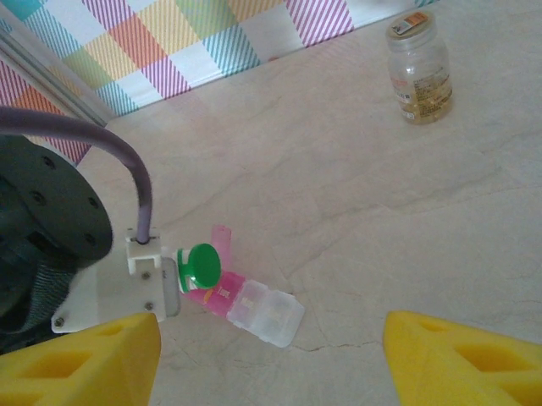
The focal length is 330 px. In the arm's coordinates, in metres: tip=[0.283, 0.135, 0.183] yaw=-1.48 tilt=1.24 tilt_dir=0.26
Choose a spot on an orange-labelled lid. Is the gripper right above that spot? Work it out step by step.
Orange-labelled lid: pixel (412, 24)
Where the gripper would land: below the picture
Gap right in the picture ≈ 0.103 m
Gap up in the picture ≈ 0.263 m
Picture right, in the arm's axes = (cos(yaw), sin(yaw)) = (cos(-1.48), sin(-1.48)) = (0.091, -0.996)
Picture up, in the arm's axes = (-sin(yaw), cos(yaw)) = (0.996, 0.091)
Move = gap right × picture right + gap up × picture up = 0.103 × (0.091, -0.996) + 0.263 × (0.996, 0.091) = (0.271, -0.079) m
Target = tip + move = (0.283, 0.135) + (0.271, -0.079) = (0.554, 0.056) m
Length of the move = √(0.271² + (-0.079)²) = 0.282 m
Lined up (within 0.02 m)? 0.282 ≥ 0.02, so no
